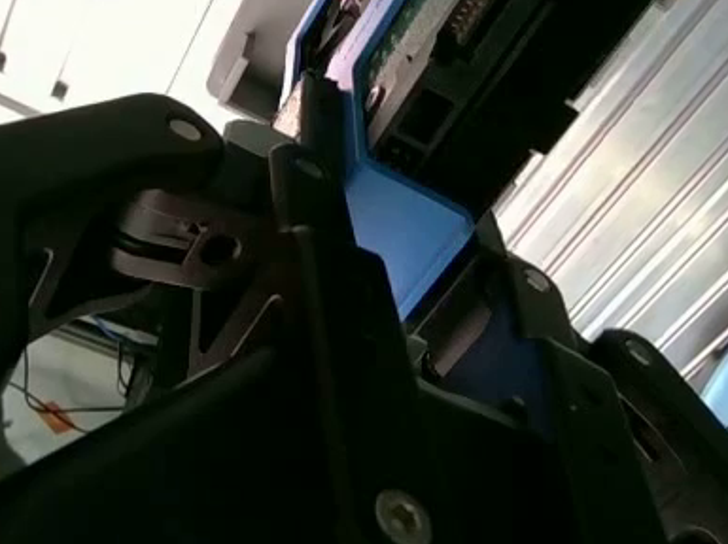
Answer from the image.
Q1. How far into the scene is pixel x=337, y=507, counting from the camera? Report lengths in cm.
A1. 7.1 cm

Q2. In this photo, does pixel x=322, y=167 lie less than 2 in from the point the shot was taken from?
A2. nope

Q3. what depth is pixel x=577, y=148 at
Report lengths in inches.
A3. 19.4 in

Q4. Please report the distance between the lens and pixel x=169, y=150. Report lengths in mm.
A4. 99 mm

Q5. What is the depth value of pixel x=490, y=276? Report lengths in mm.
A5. 133 mm

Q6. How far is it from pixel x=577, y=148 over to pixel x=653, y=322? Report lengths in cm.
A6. 16.9 cm

